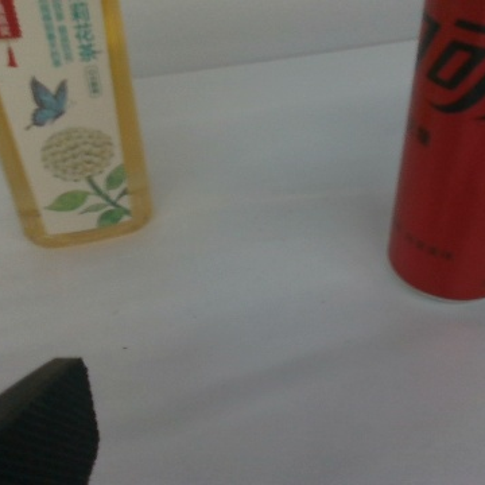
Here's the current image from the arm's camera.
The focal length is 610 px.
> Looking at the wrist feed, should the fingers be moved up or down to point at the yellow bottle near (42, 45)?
Up
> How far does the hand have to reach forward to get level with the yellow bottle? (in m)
~0.137 meters
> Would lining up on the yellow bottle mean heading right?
Nope
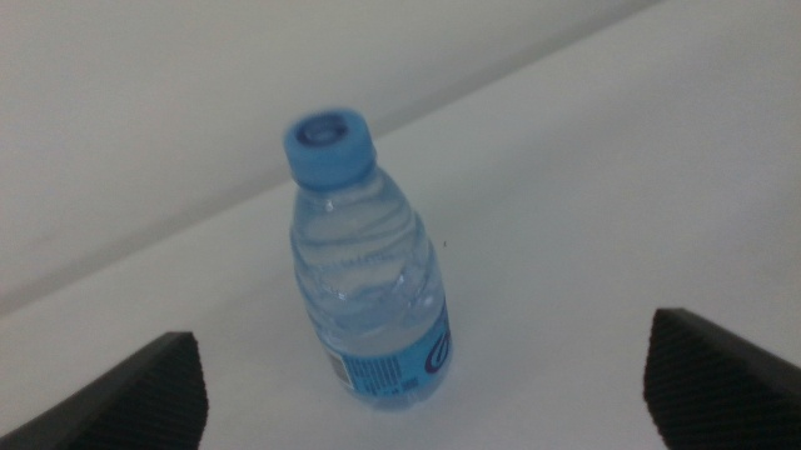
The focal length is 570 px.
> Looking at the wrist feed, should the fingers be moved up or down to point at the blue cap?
Up
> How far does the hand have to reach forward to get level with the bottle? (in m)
~0.095 meters
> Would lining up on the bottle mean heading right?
Nope
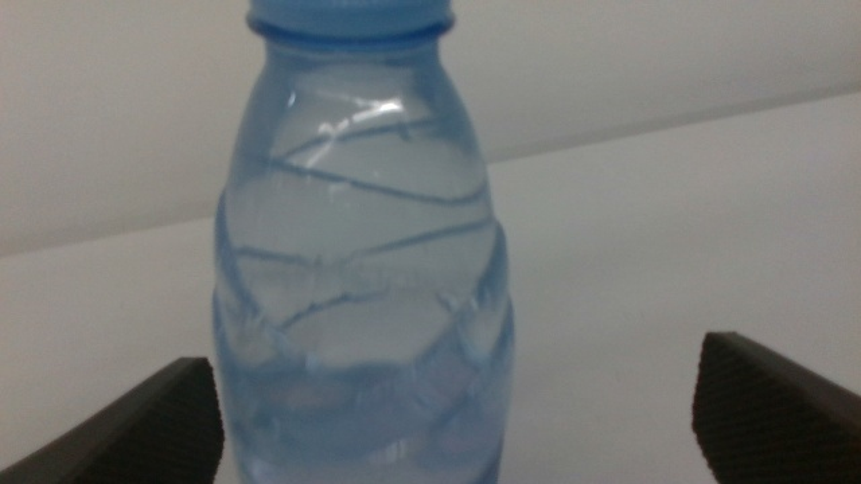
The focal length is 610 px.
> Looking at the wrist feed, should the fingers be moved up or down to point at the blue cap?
Up
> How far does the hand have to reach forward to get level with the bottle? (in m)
~0.119 meters
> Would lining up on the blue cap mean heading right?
Nope
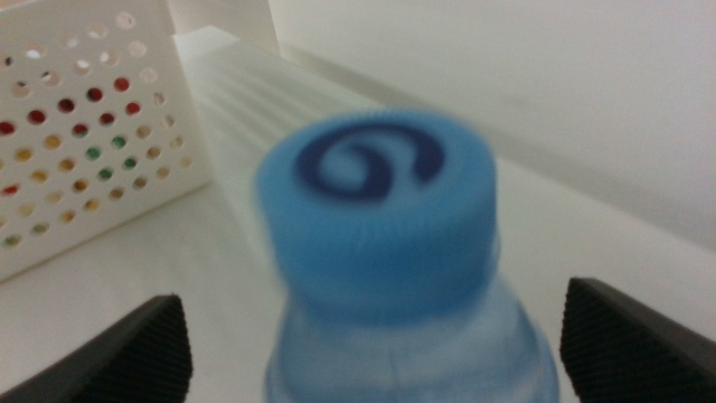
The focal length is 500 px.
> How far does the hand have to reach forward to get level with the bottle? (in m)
~0.107 meters
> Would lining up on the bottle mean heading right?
Yep
